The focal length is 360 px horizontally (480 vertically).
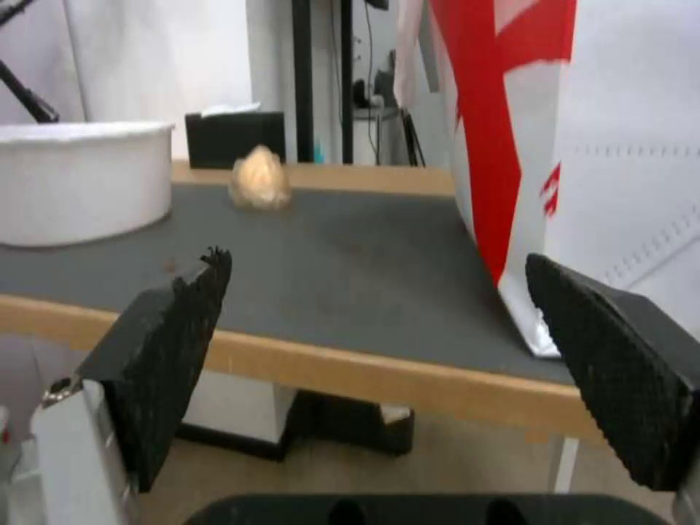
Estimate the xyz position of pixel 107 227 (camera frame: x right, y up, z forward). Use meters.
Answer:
(-0.297, 0.033, 0.424)

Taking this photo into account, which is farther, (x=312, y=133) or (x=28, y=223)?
(x=312, y=133)

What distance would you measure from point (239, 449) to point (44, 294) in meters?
1.018

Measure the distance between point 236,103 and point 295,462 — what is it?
871 mm

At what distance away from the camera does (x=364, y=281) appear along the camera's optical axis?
0.353 meters

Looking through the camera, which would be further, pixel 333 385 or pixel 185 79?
pixel 185 79

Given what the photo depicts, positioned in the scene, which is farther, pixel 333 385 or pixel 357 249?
pixel 357 249

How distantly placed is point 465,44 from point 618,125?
0.332 feet

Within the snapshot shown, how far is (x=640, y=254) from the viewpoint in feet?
0.712

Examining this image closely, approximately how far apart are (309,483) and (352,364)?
996 mm

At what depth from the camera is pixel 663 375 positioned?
72mm

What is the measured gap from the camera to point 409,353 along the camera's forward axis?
0.263 metres

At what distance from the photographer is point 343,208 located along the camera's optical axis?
1.792 feet

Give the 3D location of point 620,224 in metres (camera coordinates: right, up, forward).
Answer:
(0.166, 0.018, 0.216)

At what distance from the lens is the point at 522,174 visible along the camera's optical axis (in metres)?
0.225

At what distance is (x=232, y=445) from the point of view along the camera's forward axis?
1.236 metres

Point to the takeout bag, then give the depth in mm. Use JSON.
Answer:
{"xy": [582, 146], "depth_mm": 210}

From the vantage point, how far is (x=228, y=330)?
28.2 centimetres
